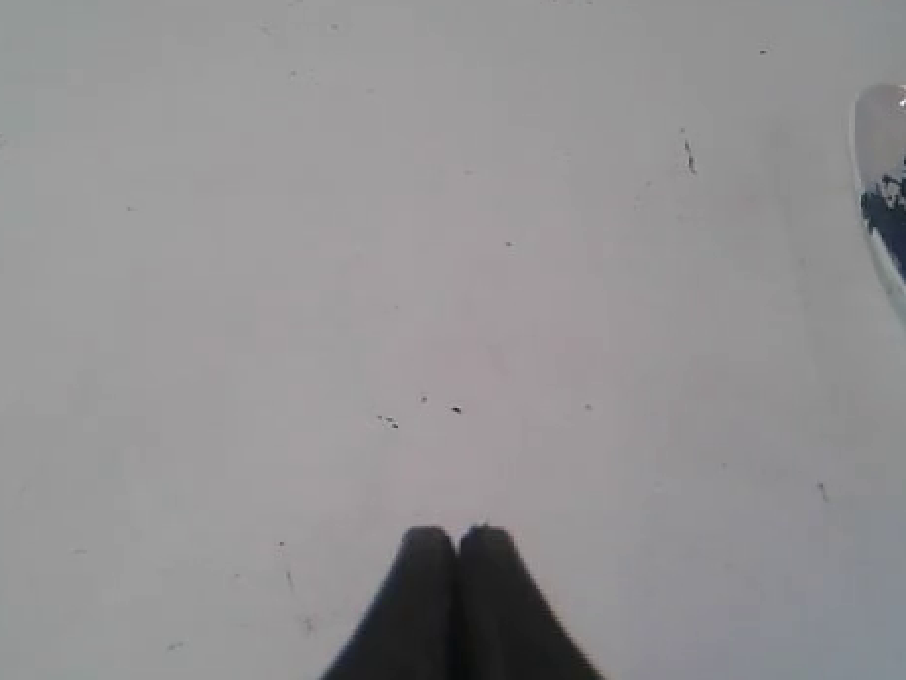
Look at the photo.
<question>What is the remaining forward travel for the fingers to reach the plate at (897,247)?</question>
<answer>26.8 cm</answer>
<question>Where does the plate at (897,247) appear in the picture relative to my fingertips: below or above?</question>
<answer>Above</answer>
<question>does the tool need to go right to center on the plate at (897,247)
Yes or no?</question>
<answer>Yes</answer>
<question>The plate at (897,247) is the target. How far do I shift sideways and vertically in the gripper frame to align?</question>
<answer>Right 17.6 cm and down 2.8 cm</answer>
